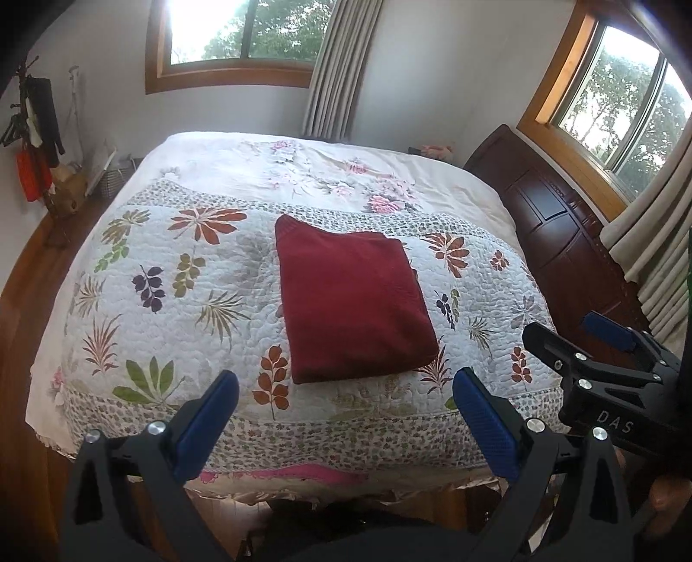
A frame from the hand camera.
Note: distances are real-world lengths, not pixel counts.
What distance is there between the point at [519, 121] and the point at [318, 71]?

52.7 inches

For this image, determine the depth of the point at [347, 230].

27.5 inches

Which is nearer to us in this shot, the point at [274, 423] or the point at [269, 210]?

the point at [274, 423]

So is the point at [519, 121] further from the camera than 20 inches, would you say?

yes

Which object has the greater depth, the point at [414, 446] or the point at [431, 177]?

the point at [431, 177]

